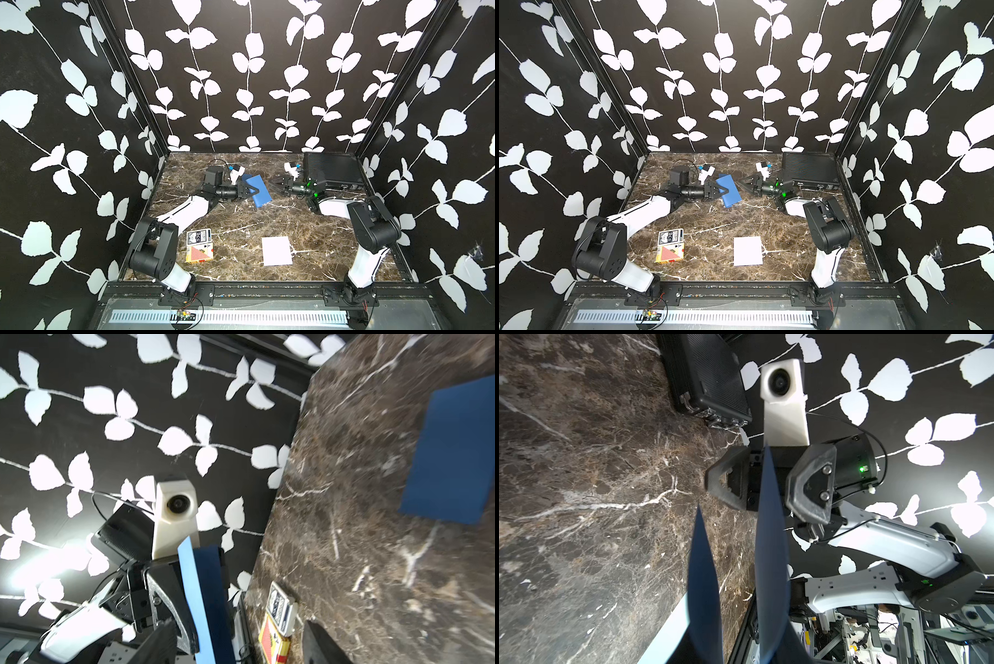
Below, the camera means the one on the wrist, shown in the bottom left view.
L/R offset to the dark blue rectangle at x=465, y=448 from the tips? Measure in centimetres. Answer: Right by 20.4 cm.
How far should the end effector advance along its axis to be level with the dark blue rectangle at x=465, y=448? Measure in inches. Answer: About 5.2 in.
